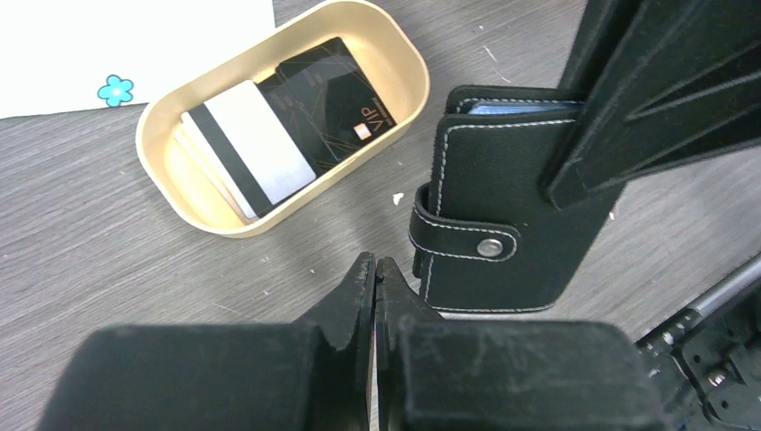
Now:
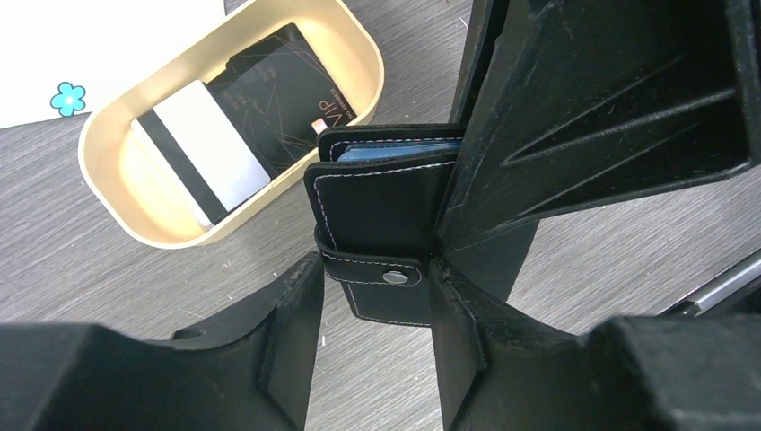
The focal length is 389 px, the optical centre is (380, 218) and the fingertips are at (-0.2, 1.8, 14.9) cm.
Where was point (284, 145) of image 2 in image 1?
[328, 146]
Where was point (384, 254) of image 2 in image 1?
[484, 220]
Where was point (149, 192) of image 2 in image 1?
[192, 184]
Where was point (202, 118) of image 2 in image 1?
[253, 115]
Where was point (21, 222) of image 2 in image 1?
[54, 208]
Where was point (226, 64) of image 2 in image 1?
[276, 68]
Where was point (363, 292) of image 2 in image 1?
[444, 271]
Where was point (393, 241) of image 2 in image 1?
[498, 203]
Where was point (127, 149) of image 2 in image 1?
[174, 141]
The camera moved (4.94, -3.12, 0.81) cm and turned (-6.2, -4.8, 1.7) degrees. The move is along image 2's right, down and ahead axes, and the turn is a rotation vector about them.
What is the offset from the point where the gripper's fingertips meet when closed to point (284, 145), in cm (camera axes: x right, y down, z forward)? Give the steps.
In image 1: (328, 146)
Lens distortion: small
Without the rotation = (328, 146) rotated by (6.2, 4.8, -1.7) degrees = (357, 103)
Parallax in x = 357 − 284 = 73 px
Pixels from centre = 357 − 380 = -23 px
Depth = (focal length × move right − pixels from centre × move ahead) / parallax = (389 × 4.94 − (-23) × 0.81) / 73 = (1921.66 − (-18.63)) / 73 = 1940.29 / 73 = 26.6 cm
Right of the camera = (x − centre x) × depth / focal length = (284 − 380) × 26.6 / 389 = -6.6 cm
Down from the camera = (y − centre y) × depth / focal length = (145 − 218) × 26.6 / 389 = -5.0 cm
From the fingertips = (right, down, depth) − fingertips = (-6.6, -5.0, 26.6) − (-0.2, 1.8, 14.9) = (-6.4, -6.8, 11.7) cm
Would closing now pinch that exact spot? no
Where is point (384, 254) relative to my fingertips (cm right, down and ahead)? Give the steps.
In image 1: (484, 220)
Lens distortion: small
Without the rotation = (484, 220) rotated by (6.2, 4.8, -1.7) degrees = (520, 174)
Parallax in x = 520 − 384 = 136 px
Pixels from centre = 520 − 380 = 140 px
Depth = (focal length × move right − pixels from centre × move ahead) / parallax = (389 × 4.94 − 140 × 0.81) / 136 = (1921.66 − 113.4) / 136 = 1808.26 / 136 = 13.3 cm
Right of the camera = (x − centre x) × depth / focal length = (384 − 380) × 13.3 / 389 = 0.1 cm
Down from the camera = (y − centre y) × depth / focal length = (254 − 218) × 13.3 / 389 = 1.2 cm
From the fingertips = (right, down, depth) − fingertips = (0.1, 1.2, 13.3) − (-0.2, 1.8, 14.9) = (0.3, -0.6, -1.6) cm
Would closing now pinch that exact spot? maybe
